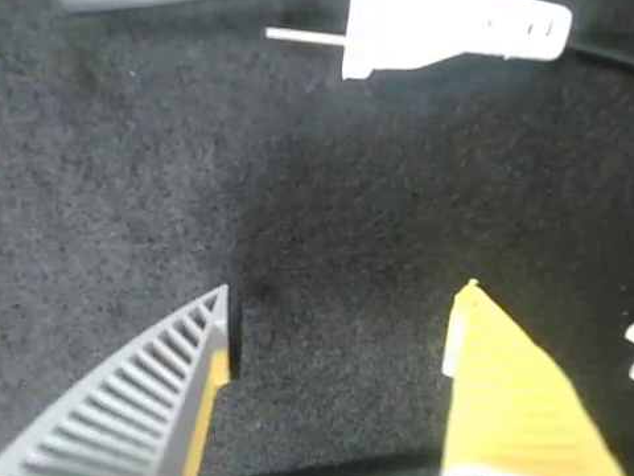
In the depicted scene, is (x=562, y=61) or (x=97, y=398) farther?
(x=562, y=61)

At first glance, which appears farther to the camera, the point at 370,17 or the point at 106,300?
the point at 106,300

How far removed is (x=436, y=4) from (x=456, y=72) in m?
0.017

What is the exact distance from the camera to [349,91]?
0.380 feet

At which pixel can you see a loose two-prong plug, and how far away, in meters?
(439, 24), 0.103 meters

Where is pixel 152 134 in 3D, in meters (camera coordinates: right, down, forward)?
(-0.033, -0.021, 0.117)

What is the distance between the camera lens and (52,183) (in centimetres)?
12.0

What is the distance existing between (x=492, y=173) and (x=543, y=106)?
0.016 metres

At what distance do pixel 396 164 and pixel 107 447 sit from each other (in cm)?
7.3

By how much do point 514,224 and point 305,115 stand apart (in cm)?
4.7

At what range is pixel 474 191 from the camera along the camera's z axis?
12.2 cm

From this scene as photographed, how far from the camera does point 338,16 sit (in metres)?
0.112

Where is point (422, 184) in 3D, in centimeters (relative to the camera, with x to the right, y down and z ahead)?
(2.1, -1.1, 12.2)

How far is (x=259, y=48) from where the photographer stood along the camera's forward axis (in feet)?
0.371

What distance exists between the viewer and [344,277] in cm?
12.7

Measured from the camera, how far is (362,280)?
0.128 m

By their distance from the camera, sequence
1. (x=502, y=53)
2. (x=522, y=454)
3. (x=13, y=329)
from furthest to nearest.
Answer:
(x=13, y=329), (x=502, y=53), (x=522, y=454)

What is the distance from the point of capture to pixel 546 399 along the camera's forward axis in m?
0.094
